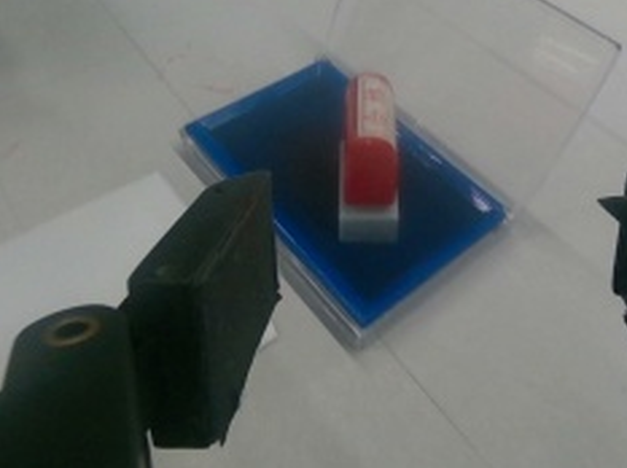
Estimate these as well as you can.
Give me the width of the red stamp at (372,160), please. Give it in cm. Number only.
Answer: 2.2
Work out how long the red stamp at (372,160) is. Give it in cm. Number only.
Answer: 6.6
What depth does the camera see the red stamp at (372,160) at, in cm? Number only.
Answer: 21.1
